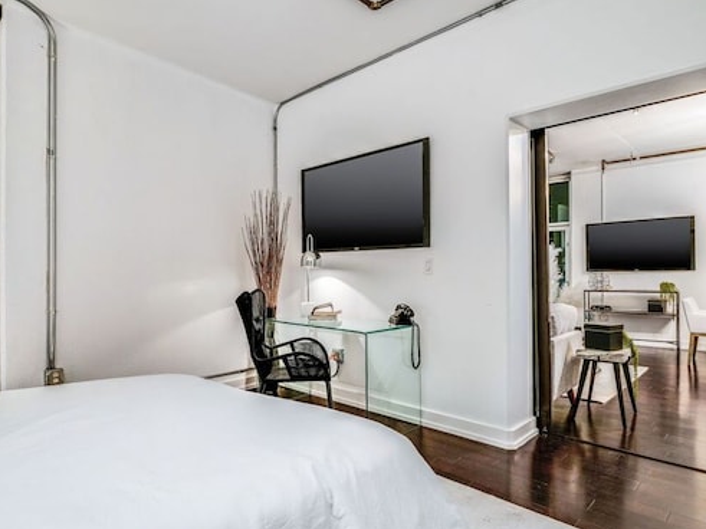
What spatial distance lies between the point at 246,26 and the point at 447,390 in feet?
9.23

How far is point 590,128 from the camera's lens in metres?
5.41

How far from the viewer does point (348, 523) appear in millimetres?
1104

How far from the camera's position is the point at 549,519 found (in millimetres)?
2035

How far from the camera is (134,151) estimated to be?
3.28m

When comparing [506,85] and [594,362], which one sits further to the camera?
[594,362]

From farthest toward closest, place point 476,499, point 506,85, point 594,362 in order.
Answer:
point 594,362 > point 506,85 > point 476,499

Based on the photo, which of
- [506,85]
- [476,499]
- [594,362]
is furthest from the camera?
[594,362]

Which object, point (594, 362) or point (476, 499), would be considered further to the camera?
point (594, 362)

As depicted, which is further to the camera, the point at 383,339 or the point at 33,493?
the point at 383,339

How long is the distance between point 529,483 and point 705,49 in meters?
2.26

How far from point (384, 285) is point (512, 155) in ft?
4.18

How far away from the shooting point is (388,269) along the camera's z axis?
3.55 meters

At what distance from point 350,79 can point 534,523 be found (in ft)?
10.8

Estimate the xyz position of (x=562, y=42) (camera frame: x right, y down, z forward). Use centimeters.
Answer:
(117, -124, 271)

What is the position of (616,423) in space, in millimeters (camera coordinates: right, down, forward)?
(1853, 1132, 3344)

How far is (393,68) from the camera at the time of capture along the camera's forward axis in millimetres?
3497

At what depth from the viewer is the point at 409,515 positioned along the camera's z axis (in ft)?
4.08

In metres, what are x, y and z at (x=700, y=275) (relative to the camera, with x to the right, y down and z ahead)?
(4.68, 0.16, 6.54)

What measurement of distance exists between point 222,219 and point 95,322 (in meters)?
1.33

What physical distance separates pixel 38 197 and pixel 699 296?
7735 mm

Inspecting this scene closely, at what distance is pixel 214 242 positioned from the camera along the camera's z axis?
3805mm

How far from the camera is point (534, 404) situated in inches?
125
